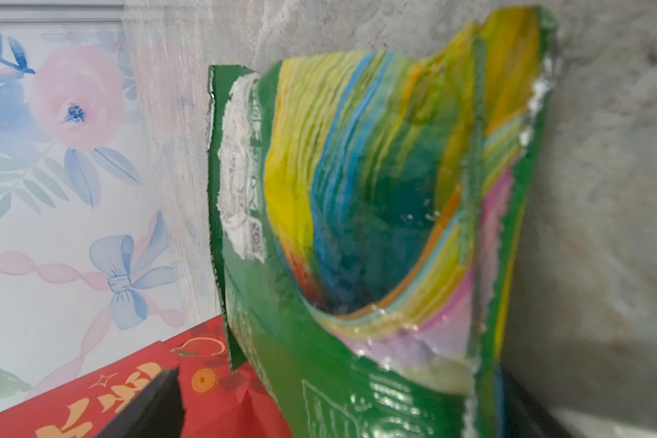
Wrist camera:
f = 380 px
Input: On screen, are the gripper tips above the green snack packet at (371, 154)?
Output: no
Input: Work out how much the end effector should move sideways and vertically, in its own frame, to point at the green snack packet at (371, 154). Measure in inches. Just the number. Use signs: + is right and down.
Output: (0.3, -2.2)
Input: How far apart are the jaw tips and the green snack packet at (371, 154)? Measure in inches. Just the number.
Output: 2.3
